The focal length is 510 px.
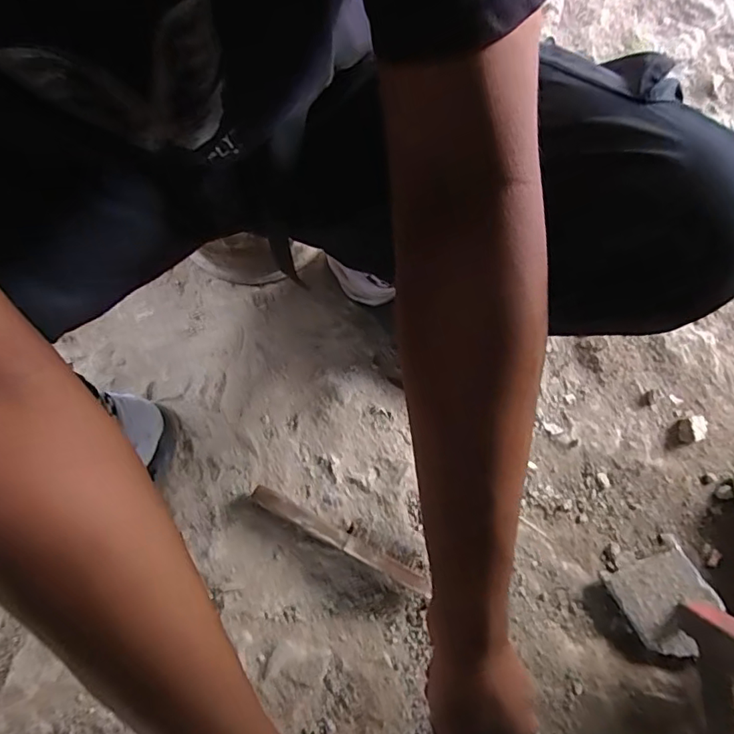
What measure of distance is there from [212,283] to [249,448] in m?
0.234

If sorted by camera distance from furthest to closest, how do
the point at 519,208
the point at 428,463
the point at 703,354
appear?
the point at 703,354, the point at 428,463, the point at 519,208

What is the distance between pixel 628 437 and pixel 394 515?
1.049ft

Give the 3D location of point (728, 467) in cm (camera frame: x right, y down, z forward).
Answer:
(46.2, 12.9, 64.1)

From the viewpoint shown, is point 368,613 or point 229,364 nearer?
point 368,613

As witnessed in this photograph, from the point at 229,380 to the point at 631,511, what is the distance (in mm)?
542

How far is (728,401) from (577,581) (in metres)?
0.315

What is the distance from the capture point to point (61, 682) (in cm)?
56.6

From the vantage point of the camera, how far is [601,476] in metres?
0.642

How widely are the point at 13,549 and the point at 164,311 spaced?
508 millimetres

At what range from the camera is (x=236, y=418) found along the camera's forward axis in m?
0.663

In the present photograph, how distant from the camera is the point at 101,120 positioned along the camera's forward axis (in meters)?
0.262

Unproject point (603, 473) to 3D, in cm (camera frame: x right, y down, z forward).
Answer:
(30.1, 13.6, 64.2)

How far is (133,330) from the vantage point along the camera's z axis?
696 millimetres

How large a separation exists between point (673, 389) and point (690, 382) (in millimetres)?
27

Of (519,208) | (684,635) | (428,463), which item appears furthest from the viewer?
(684,635)

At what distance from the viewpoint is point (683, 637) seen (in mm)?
553

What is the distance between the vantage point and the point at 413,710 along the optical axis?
55.9 centimetres

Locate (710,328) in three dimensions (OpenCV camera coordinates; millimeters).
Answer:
(471, -53, 692)

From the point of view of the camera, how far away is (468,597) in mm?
292

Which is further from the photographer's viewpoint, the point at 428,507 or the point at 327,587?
the point at 327,587

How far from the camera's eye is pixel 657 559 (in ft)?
1.899

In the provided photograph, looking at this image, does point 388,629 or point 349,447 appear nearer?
point 388,629
